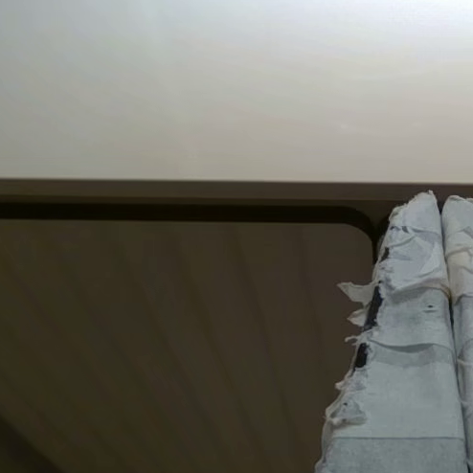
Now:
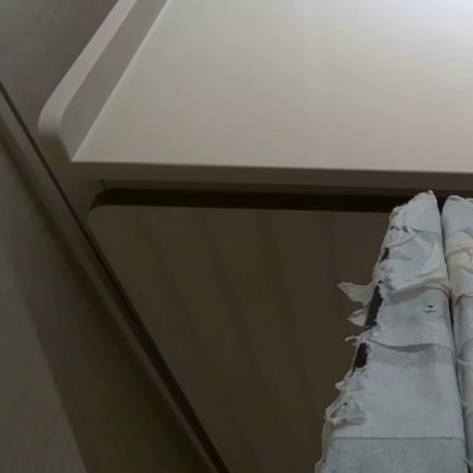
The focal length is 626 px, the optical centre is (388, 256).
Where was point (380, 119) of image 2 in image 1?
[97, 125]
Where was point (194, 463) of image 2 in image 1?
[43, 468]
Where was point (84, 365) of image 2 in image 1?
out of view
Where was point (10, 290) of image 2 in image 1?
out of view
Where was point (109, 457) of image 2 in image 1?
out of view
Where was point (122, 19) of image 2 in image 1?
out of view
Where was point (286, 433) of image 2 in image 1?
[111, 436]
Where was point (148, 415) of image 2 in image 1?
out of view
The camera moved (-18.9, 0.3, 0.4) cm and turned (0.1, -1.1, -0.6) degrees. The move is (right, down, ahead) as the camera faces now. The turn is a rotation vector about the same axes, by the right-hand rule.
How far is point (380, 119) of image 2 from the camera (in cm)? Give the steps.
Match in image 1: (97, 125)
Lens distortion: small
Without the rotation = (97, 125) rotated by (-0.1, 1.1, 0.6) degrees = (113, 124)
Shift in x = 113 - 380 = -267 px
Pixels from centre = 113 - 388 = -275 px
Depth = (focal length * move right - pixels from centre * move ahead) / shift = (626 * (-18.9) - (-275) * 0.4) / (-267) = (-11831.4 - (-110)) / (-267) = -11721.4 / (-267) = 43.9 cm
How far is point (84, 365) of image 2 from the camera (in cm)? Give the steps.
Match in image 1: out of view, so can't triangulate
Depth by eye ~ 55.7 cm
